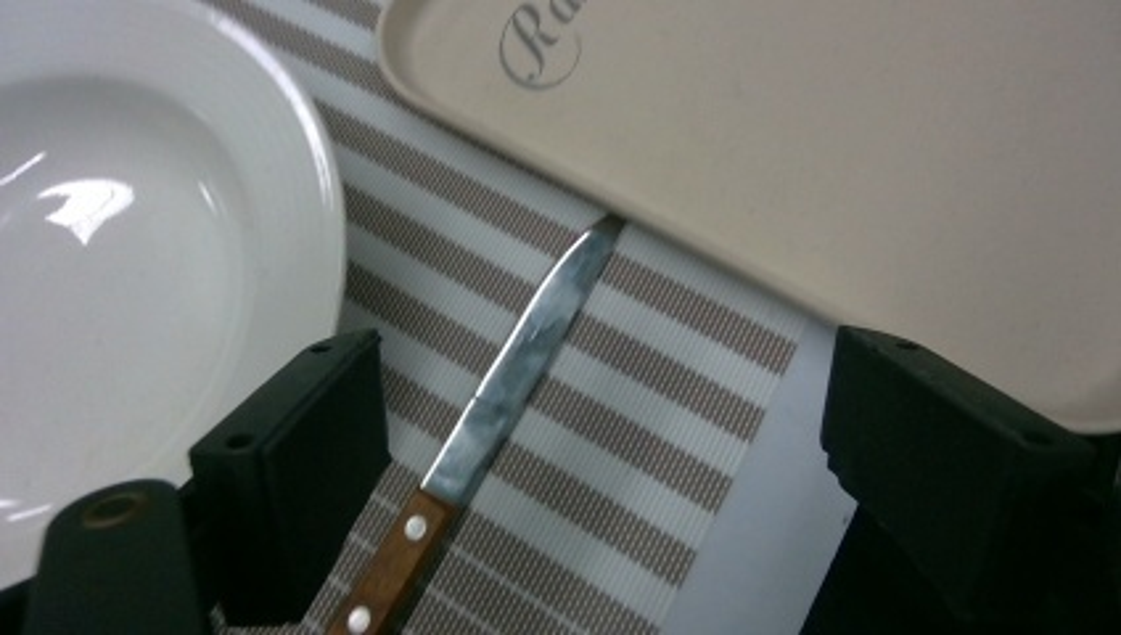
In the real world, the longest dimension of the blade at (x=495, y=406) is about 4 inches.
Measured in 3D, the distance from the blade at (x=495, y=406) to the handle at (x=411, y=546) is 2 inches.
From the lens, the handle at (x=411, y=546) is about 6 inches away.
